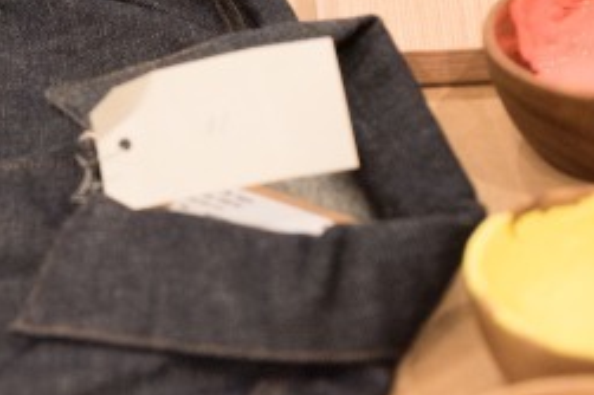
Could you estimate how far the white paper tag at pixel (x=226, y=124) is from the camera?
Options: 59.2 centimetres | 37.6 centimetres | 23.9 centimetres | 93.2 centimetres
93.2 centimetres
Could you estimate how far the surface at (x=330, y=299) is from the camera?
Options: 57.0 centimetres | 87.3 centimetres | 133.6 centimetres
87.3 centimetres
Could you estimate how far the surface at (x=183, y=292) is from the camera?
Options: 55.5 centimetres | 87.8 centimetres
87.8 centimetres
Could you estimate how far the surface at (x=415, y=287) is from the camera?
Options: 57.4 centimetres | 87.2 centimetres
87.2 centimetres
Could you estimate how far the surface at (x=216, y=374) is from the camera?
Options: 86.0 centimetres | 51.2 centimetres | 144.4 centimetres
86.0 centimetres
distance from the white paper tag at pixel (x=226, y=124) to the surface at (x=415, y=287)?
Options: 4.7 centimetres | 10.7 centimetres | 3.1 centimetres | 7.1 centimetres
10.7 centimetres
